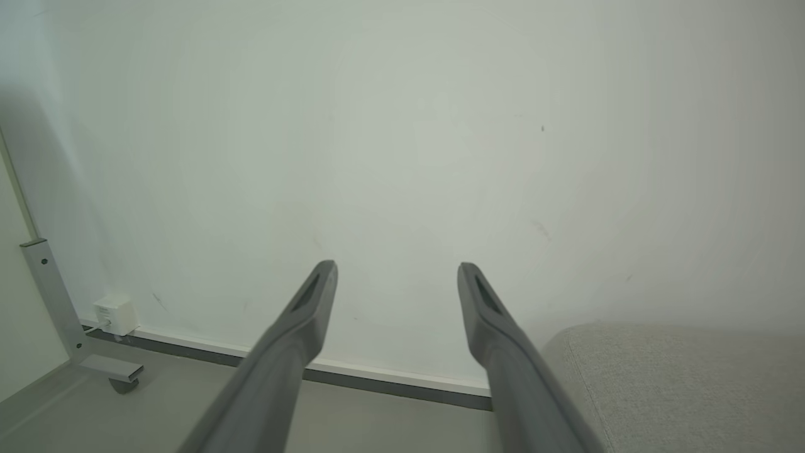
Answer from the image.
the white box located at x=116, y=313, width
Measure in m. 0.099
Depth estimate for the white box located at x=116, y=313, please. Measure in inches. 30.5
